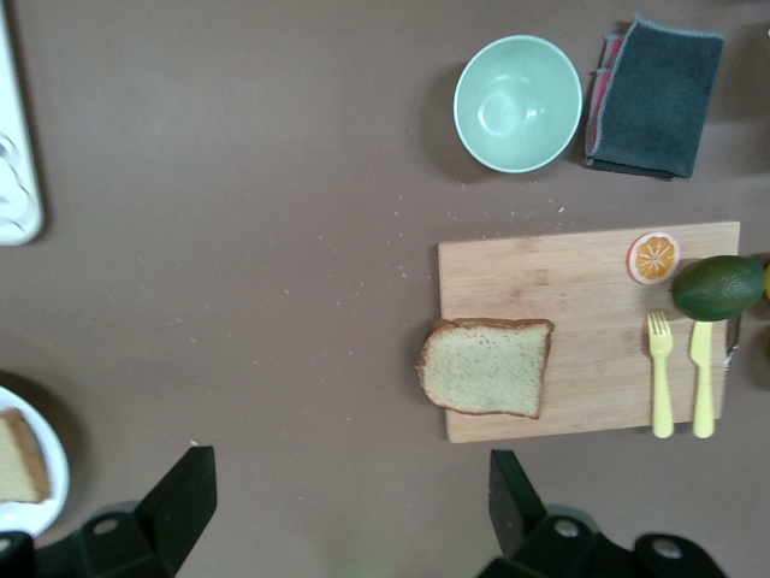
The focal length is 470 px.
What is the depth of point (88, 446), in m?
0.56
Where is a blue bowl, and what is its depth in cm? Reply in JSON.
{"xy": [520, 93], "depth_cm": 45.6}
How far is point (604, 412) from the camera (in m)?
0.55
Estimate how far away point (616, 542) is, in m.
0.61
